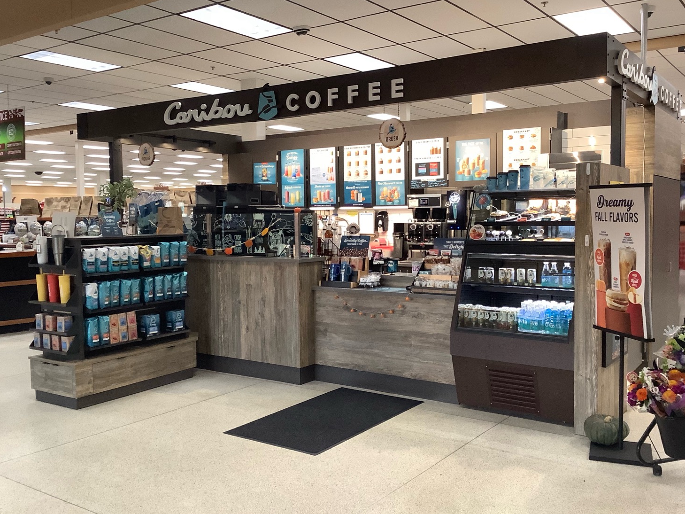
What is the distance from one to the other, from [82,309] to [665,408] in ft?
14.5

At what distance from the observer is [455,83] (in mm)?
5011

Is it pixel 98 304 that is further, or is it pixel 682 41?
pixel 682 41

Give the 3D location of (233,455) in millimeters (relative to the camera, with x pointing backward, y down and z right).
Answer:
(-4148, 1310, -724)

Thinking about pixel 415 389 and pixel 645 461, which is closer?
pixel 645 461

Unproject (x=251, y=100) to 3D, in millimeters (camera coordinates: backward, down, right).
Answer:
(-6009, -1507, -874)

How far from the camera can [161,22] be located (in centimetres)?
711

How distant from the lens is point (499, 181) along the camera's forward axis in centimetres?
511

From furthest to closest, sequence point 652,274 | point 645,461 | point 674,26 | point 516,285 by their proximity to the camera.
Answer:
point 674,26 > point 652,274 > point 516,285 > point 645,461

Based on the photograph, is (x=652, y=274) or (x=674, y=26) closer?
(x=652, y=274)

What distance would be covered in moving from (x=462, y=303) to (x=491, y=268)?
36 cm

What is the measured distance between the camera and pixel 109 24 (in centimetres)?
712

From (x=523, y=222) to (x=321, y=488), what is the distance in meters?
2.57

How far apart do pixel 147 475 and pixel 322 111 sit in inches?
132

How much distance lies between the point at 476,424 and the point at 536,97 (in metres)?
8.06

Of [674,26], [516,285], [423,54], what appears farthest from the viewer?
[423,54]

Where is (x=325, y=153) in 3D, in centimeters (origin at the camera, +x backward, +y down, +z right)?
(-991, -165, -28)

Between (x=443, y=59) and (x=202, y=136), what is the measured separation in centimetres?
508

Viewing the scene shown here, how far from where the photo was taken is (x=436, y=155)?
9037 mm

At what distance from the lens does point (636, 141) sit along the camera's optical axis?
564 cm

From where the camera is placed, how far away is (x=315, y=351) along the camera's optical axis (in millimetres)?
6050

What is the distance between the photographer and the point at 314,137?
9.95m

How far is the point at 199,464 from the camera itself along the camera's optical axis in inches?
157
